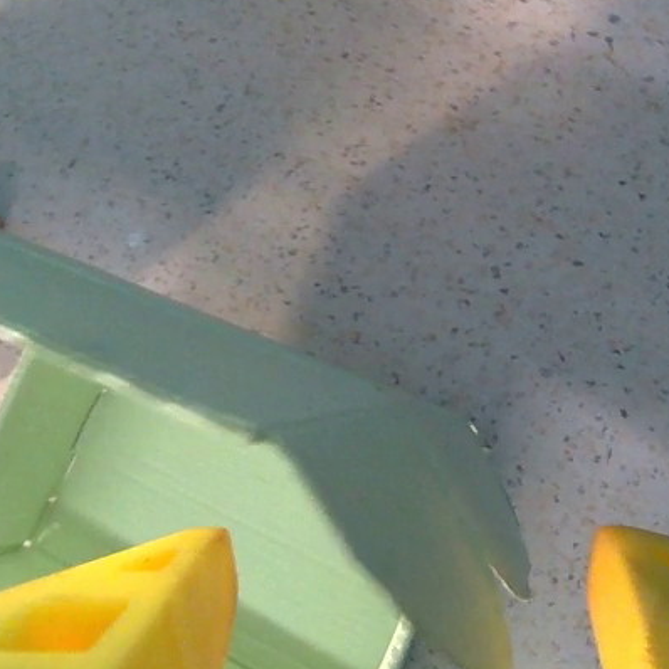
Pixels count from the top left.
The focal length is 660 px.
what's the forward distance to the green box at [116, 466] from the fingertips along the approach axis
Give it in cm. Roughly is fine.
about 13 cm

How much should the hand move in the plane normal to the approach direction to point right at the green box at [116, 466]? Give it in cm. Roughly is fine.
left 11 cm / down 9 cm

